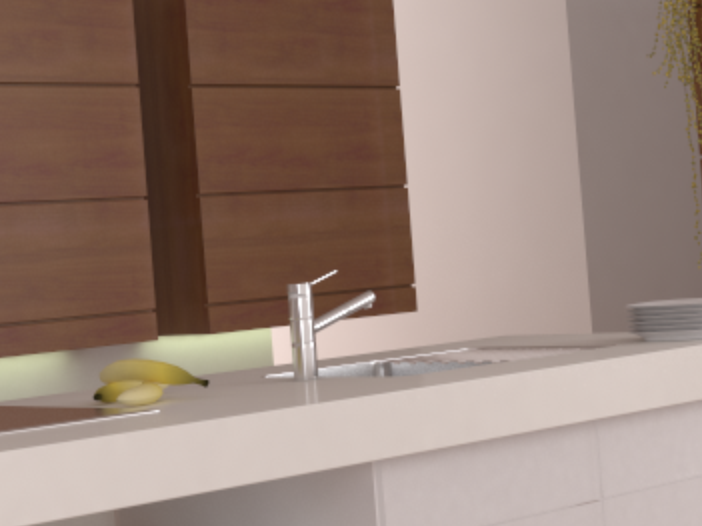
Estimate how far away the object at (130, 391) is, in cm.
298.5
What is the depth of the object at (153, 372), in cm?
292.1
